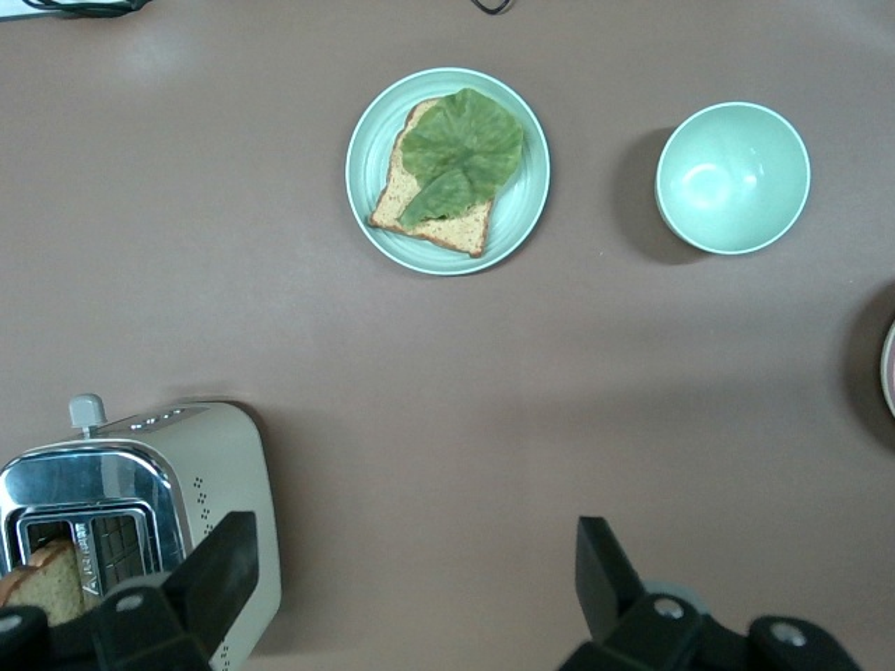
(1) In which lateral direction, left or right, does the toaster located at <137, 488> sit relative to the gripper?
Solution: left
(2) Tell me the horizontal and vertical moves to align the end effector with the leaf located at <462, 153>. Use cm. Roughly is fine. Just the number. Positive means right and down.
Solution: [2, -21]
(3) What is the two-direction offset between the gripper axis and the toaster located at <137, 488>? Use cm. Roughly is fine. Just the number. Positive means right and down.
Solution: [-23, 7]
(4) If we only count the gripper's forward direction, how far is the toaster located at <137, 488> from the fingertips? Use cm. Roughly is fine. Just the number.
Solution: 24
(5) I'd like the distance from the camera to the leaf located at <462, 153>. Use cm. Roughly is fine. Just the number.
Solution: 53
